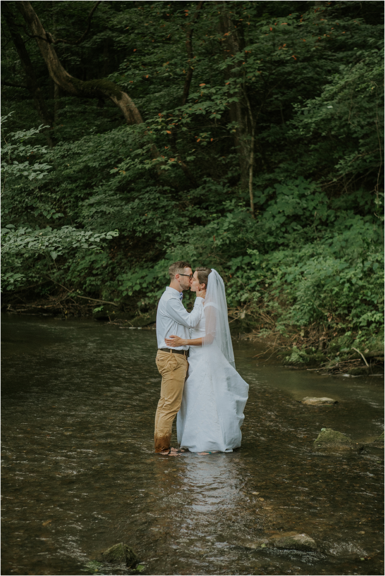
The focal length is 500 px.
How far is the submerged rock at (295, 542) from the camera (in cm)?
355.9
